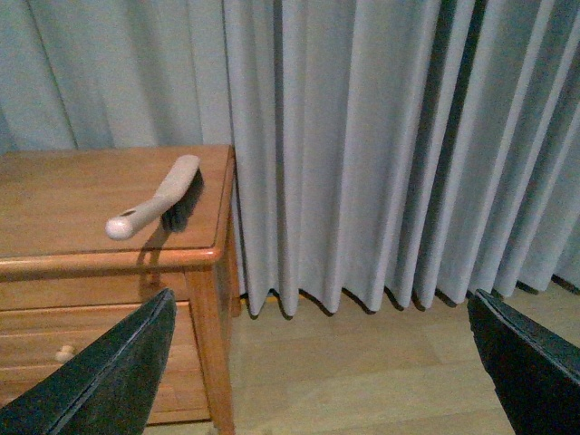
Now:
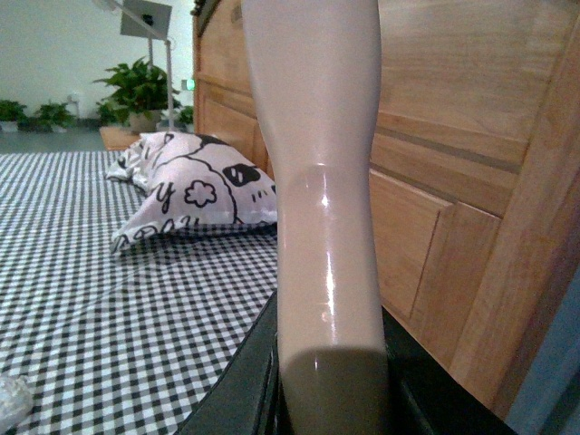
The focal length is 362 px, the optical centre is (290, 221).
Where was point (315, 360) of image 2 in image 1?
moved
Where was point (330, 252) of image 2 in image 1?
moved
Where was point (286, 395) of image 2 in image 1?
moved
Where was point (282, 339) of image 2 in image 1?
moved
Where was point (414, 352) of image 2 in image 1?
on the gripper
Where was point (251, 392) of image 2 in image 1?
on the gripper
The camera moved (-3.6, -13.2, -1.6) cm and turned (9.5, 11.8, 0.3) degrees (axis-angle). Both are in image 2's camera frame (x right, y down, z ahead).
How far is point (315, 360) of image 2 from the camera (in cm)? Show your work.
Match in image 1: it moved, so can't triangulate
Depth by eye: about 7.0 cm
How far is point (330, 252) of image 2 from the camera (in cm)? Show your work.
Match in image 1: it moved, so can't triangulate
Depth by eye: about 7.8 cm
